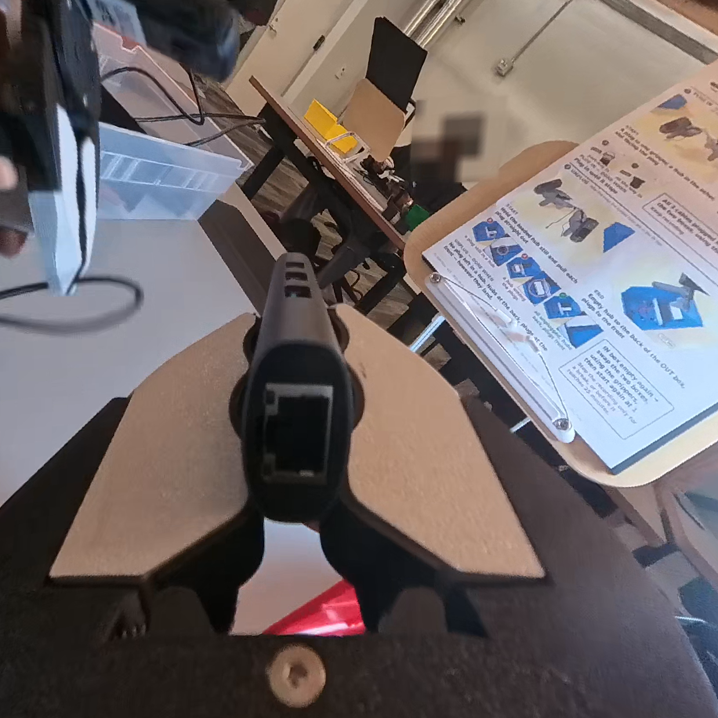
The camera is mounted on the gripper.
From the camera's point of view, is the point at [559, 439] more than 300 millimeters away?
yes
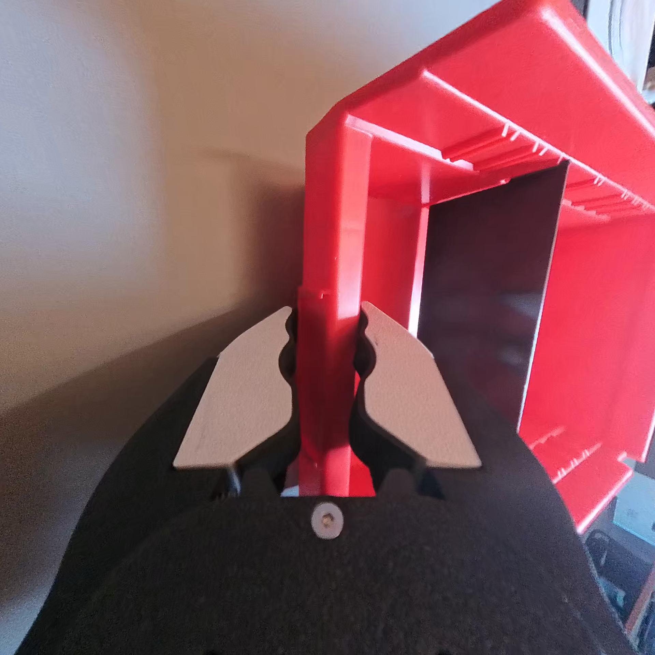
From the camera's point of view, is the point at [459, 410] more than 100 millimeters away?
no
